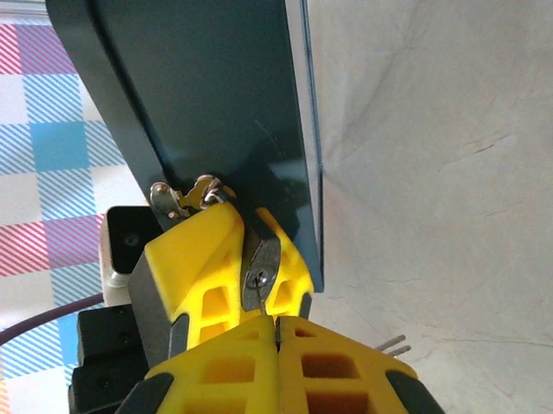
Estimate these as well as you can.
* **the key at 260,302 range from camera:** 12 centimetres
* **the small silvery padlock at 258,275 depth estimate:** 12 centimetres
* **closest between the point at 220,291 and the point at 146,207:** The point at 220,291
* **lens-to-point at 84,371 distance:** 13 centimetres
* **sensor-to-point at 499,27 distance:** 13 centimetres
* **camera-to-point at 375,251 distance:** 23 centimetres
* **depth of the point at 179,280:** 11 centimetres
